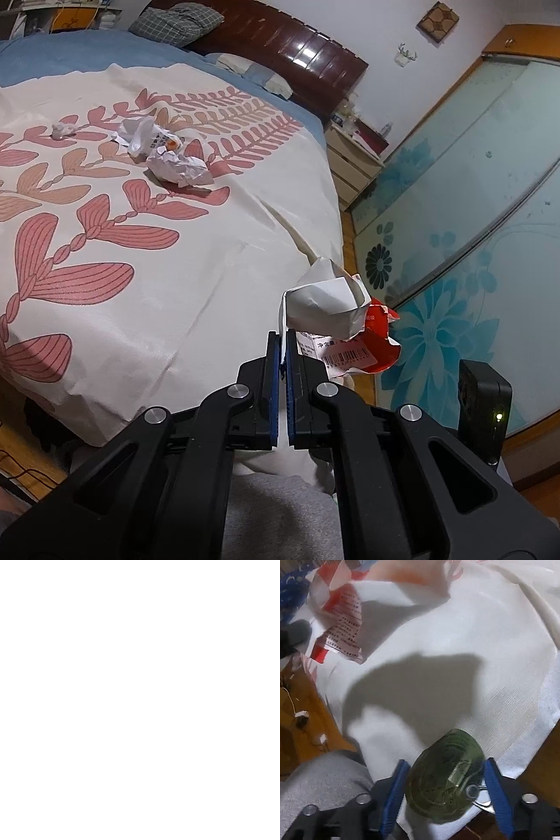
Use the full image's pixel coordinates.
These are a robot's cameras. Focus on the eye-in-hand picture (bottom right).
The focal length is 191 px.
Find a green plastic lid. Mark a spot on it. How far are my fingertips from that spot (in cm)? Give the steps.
Where the fingertips would meet: pixel (447, 769), depth ≈ 12.9 cm
Green plastic lid: pixel (444, 778), depth ≈ 11.2 cm
Ahead = object depth - fingertip depth = 11.2 - 12.9 = -1.7 cm
Right of the fingertips ≈ -0.2 cm
Down from the fingertips ≈ 0.1 cm
Total distance = √(ahead² + right² + down²) = √((-1.7)² + (-0.2)² + 0.1²) = 1.7 cm
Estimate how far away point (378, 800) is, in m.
0.08
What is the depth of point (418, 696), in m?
0.14
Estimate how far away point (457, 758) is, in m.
0.12
